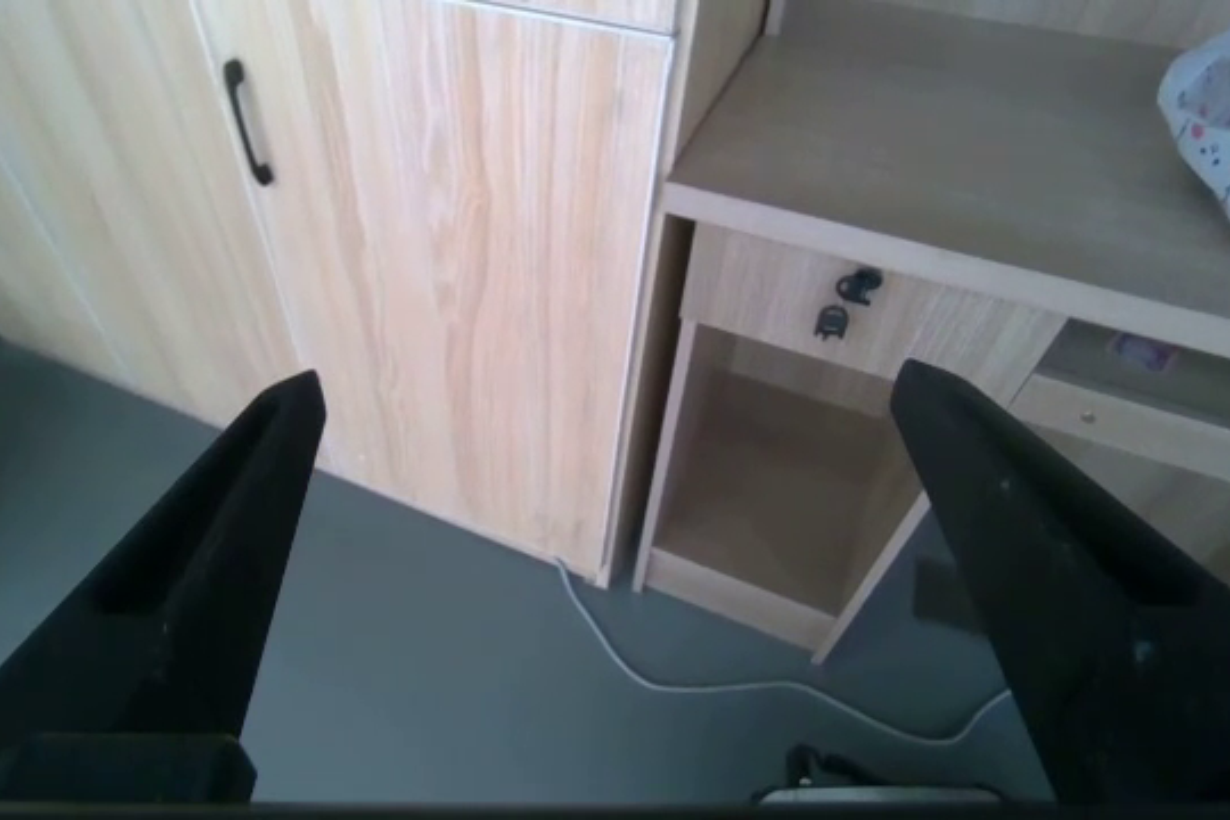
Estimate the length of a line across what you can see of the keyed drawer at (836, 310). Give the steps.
Actual size ≈ 27.2 cm
Edges: (688, 273), (1010, 355)
Size in the image = √((1010 - 688)² + (355 - 273)²) = 332 px
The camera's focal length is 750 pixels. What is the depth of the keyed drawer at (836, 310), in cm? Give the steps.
Depth = focal length × actual size / size in the image = 750 × 27.2 / 332 = 61.4 cm
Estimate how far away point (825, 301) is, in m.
0.64
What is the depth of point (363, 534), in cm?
126.0
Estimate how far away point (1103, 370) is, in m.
0.61
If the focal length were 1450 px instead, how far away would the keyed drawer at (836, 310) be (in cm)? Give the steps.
Depth = focal length × actual size / size in the image = 1450 × 27.2 / 332 = 118.8 cm
